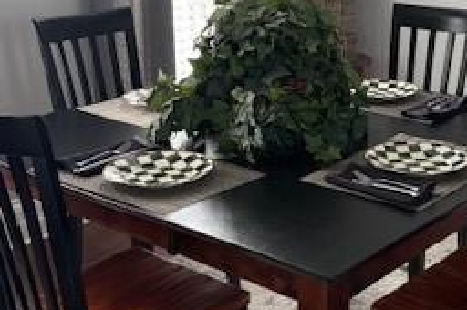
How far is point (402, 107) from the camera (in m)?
2.553
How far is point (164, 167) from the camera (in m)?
1.850
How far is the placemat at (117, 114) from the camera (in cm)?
243.6
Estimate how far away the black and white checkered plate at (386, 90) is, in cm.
266.2
